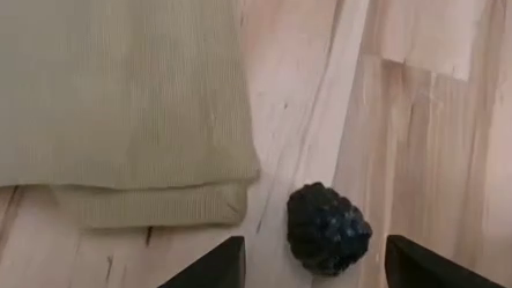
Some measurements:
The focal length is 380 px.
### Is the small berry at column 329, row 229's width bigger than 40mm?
Nope

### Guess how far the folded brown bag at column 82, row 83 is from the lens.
118mm

